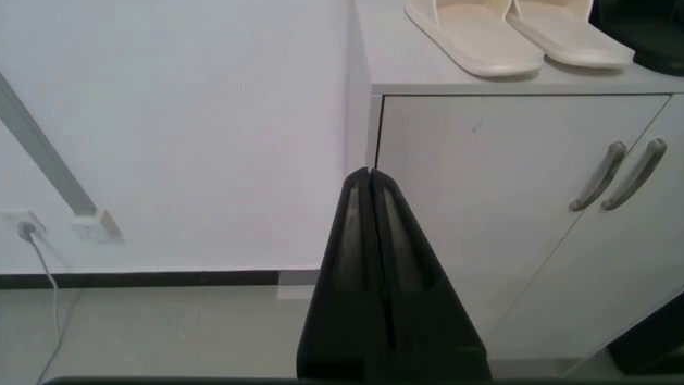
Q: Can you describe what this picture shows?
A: A black gripper with its fingers together points toward a white wall and a white cabinet with metal handles, with pale slippers and something dark on top of the cabinet and a cord plugged in at the left.
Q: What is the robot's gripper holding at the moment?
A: The gripper isn't holding anything.
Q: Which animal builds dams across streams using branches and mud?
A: Beavers build dams out of branches and mud.
Q: Tell me how far into the scene the handles at pixel <610, 166> sits, measured from the camera. A rough figure will do.
A: 32 cm.
